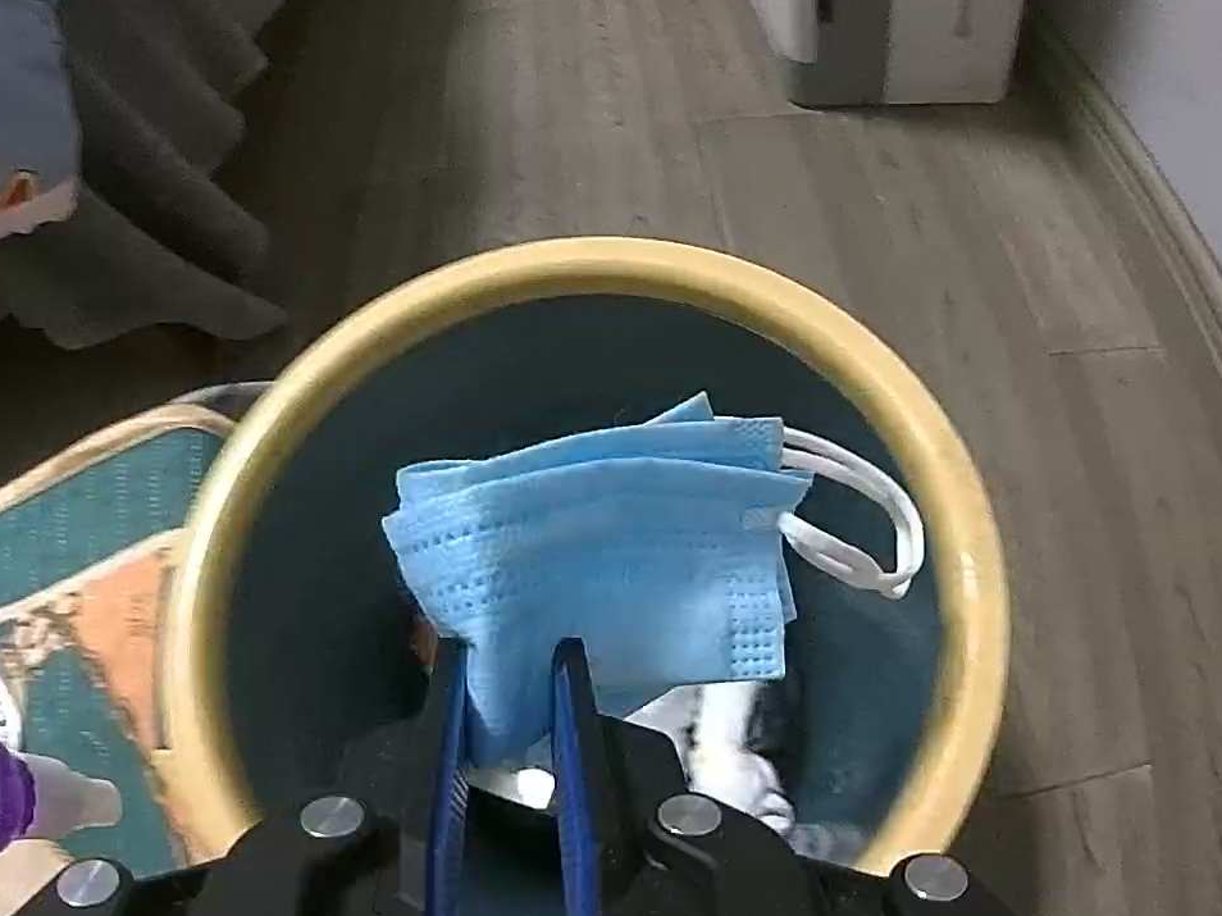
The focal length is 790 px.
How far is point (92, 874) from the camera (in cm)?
6.5
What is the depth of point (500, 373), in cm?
30.5
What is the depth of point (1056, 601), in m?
0.411
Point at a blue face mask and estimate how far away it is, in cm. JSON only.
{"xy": [644, 538], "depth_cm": 12.4}
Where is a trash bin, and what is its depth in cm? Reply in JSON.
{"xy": [509, 347], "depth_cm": 29.6}
